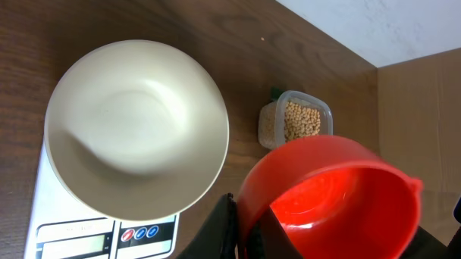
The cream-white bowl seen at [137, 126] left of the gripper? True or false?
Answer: True.
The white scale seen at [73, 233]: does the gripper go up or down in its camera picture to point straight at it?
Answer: Down.
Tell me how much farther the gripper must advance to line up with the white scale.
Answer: 0.102 m.
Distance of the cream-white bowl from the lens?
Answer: 0.280 m.
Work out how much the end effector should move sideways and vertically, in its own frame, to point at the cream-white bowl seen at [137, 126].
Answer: 0.122 m left; 0.055 m down.
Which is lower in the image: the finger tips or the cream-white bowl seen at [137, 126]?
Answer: The finger tips.
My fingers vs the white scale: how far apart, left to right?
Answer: 0.174 m left.
